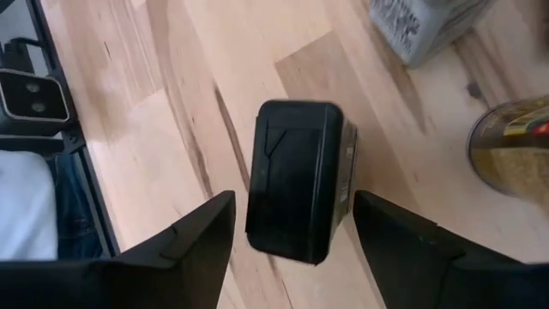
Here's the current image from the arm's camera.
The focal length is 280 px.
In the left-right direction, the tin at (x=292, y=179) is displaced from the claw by 4 mm to the left.
